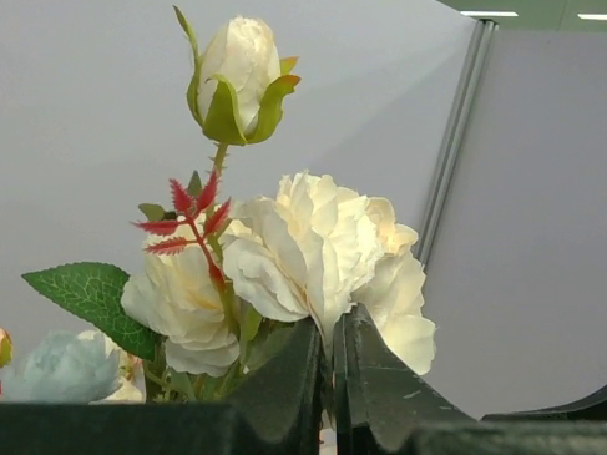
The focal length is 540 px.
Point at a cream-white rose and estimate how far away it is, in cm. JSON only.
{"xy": [299, 263], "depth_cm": 13.7}
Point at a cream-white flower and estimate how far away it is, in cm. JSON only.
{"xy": [171, 301], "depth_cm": 15.9}
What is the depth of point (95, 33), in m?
0.645
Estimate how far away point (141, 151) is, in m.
0.724
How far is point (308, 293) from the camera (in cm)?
13.6
